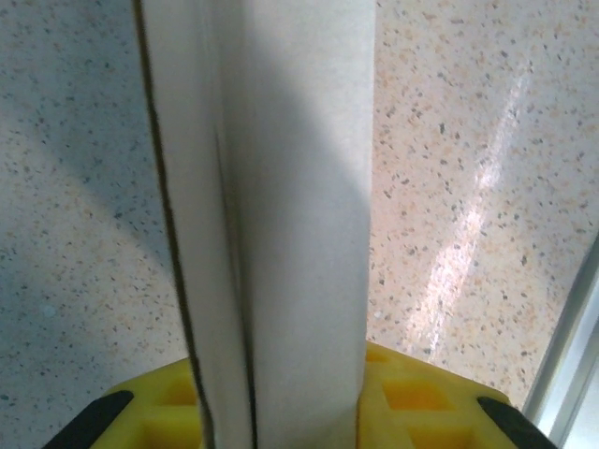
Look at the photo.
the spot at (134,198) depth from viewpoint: 20.4 cm
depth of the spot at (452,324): 20.5 cm
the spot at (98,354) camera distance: 21.5 cm
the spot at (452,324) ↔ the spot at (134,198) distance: 19.3 cm
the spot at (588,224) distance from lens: 19.5 cm
